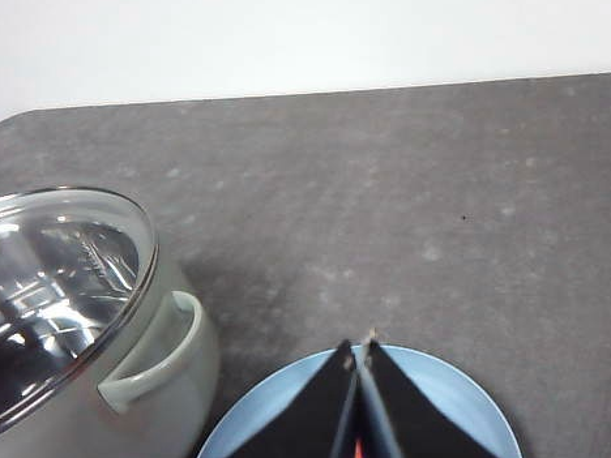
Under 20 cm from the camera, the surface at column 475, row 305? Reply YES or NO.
NO
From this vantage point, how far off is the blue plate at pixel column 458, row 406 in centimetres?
around 37.3 cm
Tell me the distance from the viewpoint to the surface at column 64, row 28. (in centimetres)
around 91.4 cm
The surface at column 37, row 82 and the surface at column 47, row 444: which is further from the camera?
the surface at column 37, row 82
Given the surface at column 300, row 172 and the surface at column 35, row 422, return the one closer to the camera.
the surface at column 35, row 422
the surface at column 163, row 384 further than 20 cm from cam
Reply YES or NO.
YES
